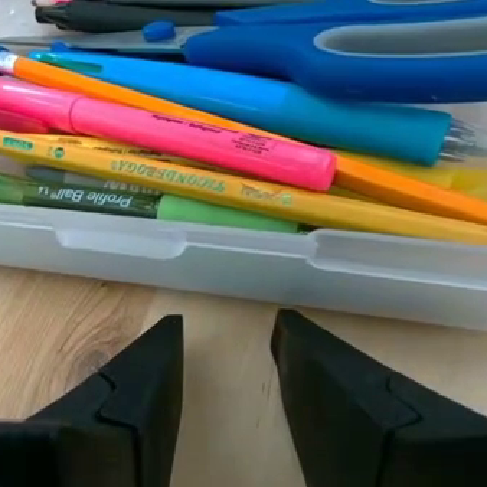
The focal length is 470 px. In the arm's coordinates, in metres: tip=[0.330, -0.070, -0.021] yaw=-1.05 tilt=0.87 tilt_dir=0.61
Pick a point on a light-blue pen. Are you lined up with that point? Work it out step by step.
Light-blue pen: at (409, 134)
Going straight down, the gripper lands at: (234, 336)
Offset right in the picture ≈ 0.036 m
Offset up in the picture ≈ 0.026 m
Picture right, in the arm's axes = (cos(yaw), sin(yaw)) = (cos(-1.05), sin(-1.05)) = (0.498, -0.867)
Picture up, in the arm's axes = (-sin(yaw), cos(yaw)) = (0.867, 0.498)
Move = offset right × picture right + offset up × picture up = 0.036 × (0.498, -0.867) + 0.026 × (0.867, 0.498) = (0.040, -0.018) m
Goal = tip + move = (0.330, -0.070) + (0.040, -0.018) = (0.370, -0.088) m
Length of the move = √(0.040² + (-0.018)²) = 0.044 m
Lined up (within 0.02 m)? 0.044 ≥ 0.02, so no
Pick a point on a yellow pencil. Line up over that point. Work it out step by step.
Yellow pencil: at (320, 209)
Going straight down, the gripper lands at: (234, 336)
Offset right in the picture ≈ 0.018 m
Offset up in the picture ≈ 0.014 m
Picture right, in the arm's axes = (cos(yaw), sin(yaw)) = (cos(-1.05), sin(-1.05)) = (0.498, -0.867)
Picture up, in the arm's axes = (-sin(yaw), cos(yaw)) = (0.867, 0.498)
Move = offset right × picture right + offset up × picture up = 0.018 × (0.498, -0.867) + 0.014 × (0.867, 0.498) = (0.021, -0.009) m
Goal = tip + move = (0.330, -0.070) + (0.021, -0.009) = (0.351, -0.079) m
Length of the move = √(0.021² + (-0.009)²) = 0.023 m
Lined up to begin with (within 0.02 m)? 0.023 ≥ 0.02, so no
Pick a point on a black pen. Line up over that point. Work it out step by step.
Black pen: at (79, 15)
Going straight down, the gripper lands at: (234, 336)
Offset right in the picture ≈ -0.039 m
Offset up in the picture ≈ 0.090 m
Picture right, in the arm's axes = (cos(yaw), sin(yaw)) = (cos(-1.05), sin(-1.05)) = (0.498, -0.867)
Picture up, in the arm's axes = (-sin(yaw), cos(yaw)) = (0.867, 0.498)
Move = offset right × picture right + offset up × picture up = -0.039 × (0.498, -0.867) + 0.090 × (0.867, 0.498) = (0.059, 0.079) m
Goal = tip + move = (0.330, -0.070) + (0.059, 0.079) = (0.389, 0.009) m
Length of the move = √(0.059² + 0.079²) = 0.099 m
Lined up to begin with (within 0.02 m)? 0.099 ≥ 0.02, so no
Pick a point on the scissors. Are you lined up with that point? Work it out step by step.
Scissors: at (362, 64)
Going straight down, the gripper lands at: (234, 336)
Offset right in the picture ≈ 0.026 m
Offset up in the picture ≈ 0.033 m
Picture right, in the arm's axes = (cos(yaw), sin(yaw)) = (cos(-1.05), sin(-1.05)) = (0.498, -0.867)
Picture up, in the arm's axes = (-sin(yaw), cos(yaw)) = (0.867, 0.498)
Move = offset right × picture right + offset up × picture up = 0.026 × (0.498, -0.867) + 0.033 × (0.867, 0.498) = (0.042, -0.006) m
Goal = tip + move = (0.330, -0.070) + (0.042, -0.006) = (0.372, -0.076) m
Length of the move = √(0.042² + (-0.006)²) = 0.042 m
Lined up (within 0.02 m)? 0.042 ≥ 0.02, so no
